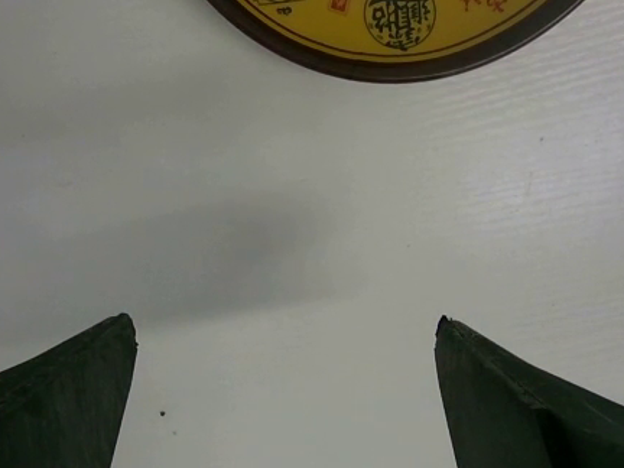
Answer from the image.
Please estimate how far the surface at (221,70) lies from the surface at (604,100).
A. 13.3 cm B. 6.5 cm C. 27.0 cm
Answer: A
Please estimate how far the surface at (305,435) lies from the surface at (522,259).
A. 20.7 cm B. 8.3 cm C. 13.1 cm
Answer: C
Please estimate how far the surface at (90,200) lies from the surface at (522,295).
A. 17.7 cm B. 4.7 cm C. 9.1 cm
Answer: A
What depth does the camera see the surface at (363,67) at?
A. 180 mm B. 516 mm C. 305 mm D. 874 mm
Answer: A
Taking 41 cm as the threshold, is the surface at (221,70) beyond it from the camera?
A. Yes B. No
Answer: B
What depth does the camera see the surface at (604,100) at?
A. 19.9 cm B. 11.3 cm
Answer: A
